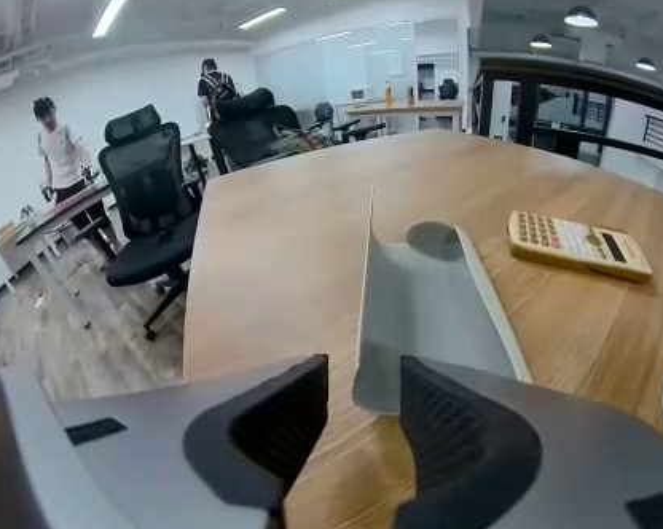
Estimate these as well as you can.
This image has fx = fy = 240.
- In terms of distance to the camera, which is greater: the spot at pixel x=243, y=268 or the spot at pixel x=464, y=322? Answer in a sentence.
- It's the spot at pixel x=243, y=268.
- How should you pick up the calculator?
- Grip it gently by its narrow sides, keeping clear of the buttons and screen.
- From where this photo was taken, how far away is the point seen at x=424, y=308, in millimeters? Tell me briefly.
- About 172 mm from the camera.
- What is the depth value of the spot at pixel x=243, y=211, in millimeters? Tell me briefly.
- Maybe 385 mm.
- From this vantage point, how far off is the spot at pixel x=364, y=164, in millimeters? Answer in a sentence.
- Its depth is about 482 mm.
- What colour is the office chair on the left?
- The office chair on the left is black.
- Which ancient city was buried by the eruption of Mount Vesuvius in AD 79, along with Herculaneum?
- Pompeii was buried by that eruption.
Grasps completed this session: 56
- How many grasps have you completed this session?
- I have completed 56 grasps this session.
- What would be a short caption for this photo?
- Gripper over an office table
